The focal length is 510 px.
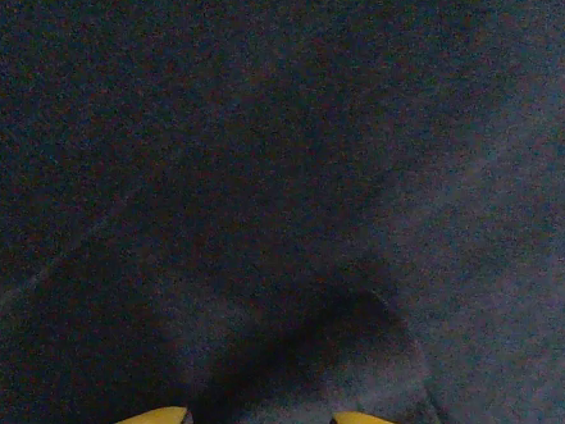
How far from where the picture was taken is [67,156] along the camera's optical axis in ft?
0.28

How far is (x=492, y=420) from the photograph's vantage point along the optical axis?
0.15 metres

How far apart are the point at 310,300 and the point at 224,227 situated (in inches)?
1.08

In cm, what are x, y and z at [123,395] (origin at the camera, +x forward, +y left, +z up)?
(9.7, 3.2, -3.7)

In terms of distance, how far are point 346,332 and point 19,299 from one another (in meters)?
0.07

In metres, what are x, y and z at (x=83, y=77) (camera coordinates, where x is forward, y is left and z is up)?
(0.083, 0.033, 0.022)

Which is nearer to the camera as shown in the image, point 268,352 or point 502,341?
point 268,352

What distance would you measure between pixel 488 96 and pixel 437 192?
25 millimetres

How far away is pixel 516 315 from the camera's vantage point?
0.14 meters

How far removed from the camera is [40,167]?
0.08 metres

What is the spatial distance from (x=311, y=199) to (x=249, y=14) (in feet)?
0.12

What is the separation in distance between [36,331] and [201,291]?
1.24 inches

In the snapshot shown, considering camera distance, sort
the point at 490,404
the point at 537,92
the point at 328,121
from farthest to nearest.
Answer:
the point at 490,404
the point at 537,92
the point at 328,121

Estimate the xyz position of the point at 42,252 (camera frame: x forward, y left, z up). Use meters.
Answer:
(0.085, 0.042, -0.007)

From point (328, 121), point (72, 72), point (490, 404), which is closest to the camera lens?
point (72, 72)

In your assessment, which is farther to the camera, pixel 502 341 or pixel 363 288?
pixel 502 341

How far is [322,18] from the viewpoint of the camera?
0.325 ft

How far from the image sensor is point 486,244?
0.434ft

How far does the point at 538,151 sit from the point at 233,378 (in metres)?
0.10

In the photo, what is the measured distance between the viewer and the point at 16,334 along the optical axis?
0.283 ft

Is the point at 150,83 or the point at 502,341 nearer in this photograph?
the point at 150,83

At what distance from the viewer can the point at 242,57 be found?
94 millimetres

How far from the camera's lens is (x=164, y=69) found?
88 millimetres
